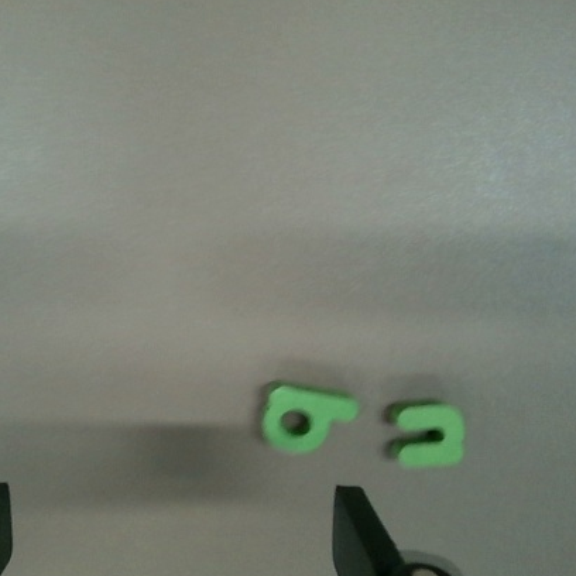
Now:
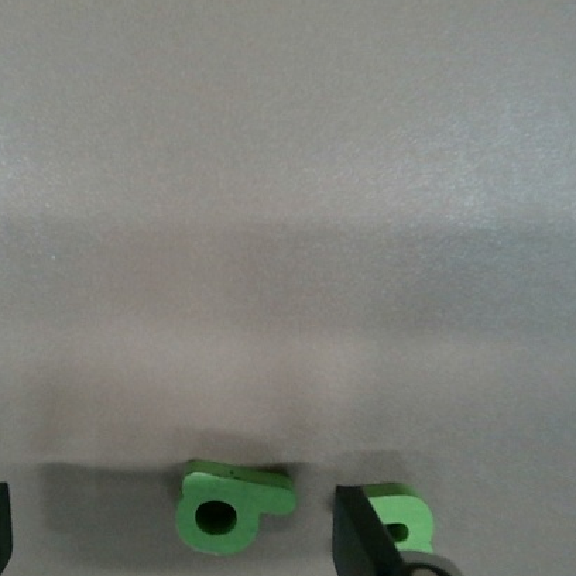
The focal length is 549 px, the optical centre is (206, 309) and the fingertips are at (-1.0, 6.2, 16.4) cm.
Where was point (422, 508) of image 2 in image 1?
[456, 417]
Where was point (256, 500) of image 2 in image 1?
[327, 408]
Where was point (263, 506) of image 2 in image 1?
[332, 412]
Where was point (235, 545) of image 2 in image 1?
[309, 445]
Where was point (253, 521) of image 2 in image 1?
[324, 425]
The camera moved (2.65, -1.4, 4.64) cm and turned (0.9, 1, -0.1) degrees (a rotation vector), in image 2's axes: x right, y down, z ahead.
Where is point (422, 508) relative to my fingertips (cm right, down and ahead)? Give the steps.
Same point in image 1: (456, 417)
Lens distortion: small
With the camera's turn undone = (456, 417) rotated by (-0.9, -1, 0.1) degrees = (445, 426)
Parallax in y = 426 − 508 = -82 px
Pixels from centre = 426 − 309 = 117 px
Depth = (focal length × move down − pixels from centre × move ahead) ÷ parallax = (549 × (-1.4) − 117 × 4.64) ÷ (-82) = (-768.6 − 542.88) ÷ (-82) = -1311.48 ÷ (-82) = 16.0 cm
Right of the camera = (x − centre x) × depth ÷ focal length = (422 − 206) × 16.0 ÷ 549 = 6.3 cm
Down from the camera = (y − centre y) × depth ÷ focal length = (508 − 309) × 16.0 ÷ 549 = 5.8 cm
Offset = (right, down, depth) − fingertips = (6.3, 5.8, 16.0) − (-1.0, 6.2, 16.4) = (7.3, -0.4, -0.4) cm
Between the fingers? no
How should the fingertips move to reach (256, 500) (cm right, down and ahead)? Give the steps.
Same point in image 1: (327, 408)
Lens distortion: small
With the camera's turn undone = (327, 408) rotated by (-0.9, -1, 0.1) degrees = (317, 417)
Parallax in y = 417 − 500 = -83 px
Pixels from centre = 417 − 309 = 108 px
Depth = (focal length × move down − pixels from centre × move ahead) ÷ parallax = (549 × (-1.4) − 108 × 4.64) ÷ (-83) = (-768.6 − 501.12) ÷ (-83) = -1269.72 ÷ (-83) = 15.3 cm
Right of the camera = (x − centre x) × depth ÷ focal length = (256 − 206) × 15.3 ÷ 549 = 1.4 cm
Down from the camera = (y − centre y) × depth ÷ focal length = (500 − 309) × 15.3 ÷ 549 = 5.3 cm
Offset = (right, down, depth) − fingertips = (1.4, 5.3, 15.3) − (-1.0, 6.2, 16.4) = (2.4, -0.9, -1.1) cm
Between the fingers? maybe
